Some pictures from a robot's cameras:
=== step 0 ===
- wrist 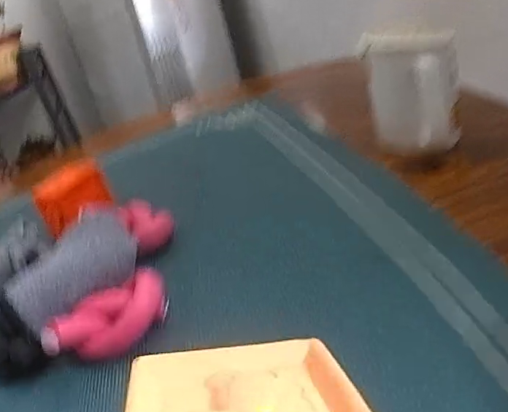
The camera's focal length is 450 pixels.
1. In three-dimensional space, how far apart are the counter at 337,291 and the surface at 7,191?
25 inches.
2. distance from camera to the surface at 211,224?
13 inches.
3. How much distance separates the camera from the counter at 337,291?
9 inches.
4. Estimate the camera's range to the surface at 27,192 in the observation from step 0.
24 inches.
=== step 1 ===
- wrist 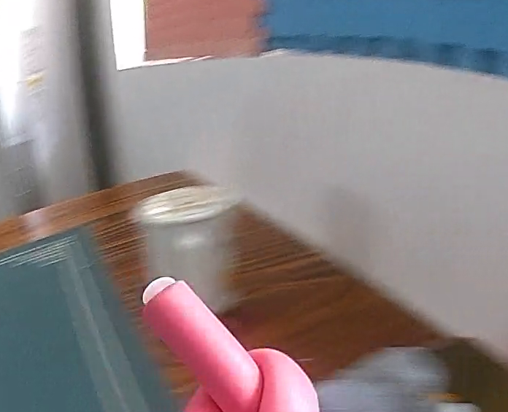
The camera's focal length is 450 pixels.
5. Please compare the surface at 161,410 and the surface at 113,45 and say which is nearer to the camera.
The surface at 161,410.
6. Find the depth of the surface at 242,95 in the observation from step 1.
25 inches.
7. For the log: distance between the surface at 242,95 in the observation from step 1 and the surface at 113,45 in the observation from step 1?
33 inches.
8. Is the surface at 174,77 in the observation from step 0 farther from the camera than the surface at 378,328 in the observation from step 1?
Yes.
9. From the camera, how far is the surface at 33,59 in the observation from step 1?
49 inches.
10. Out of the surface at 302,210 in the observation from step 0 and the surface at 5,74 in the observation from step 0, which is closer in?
The surface at 302,210 in the observation from step 0.
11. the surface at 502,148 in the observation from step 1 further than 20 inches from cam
No.
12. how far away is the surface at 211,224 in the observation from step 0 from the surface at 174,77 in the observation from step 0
44 inches.
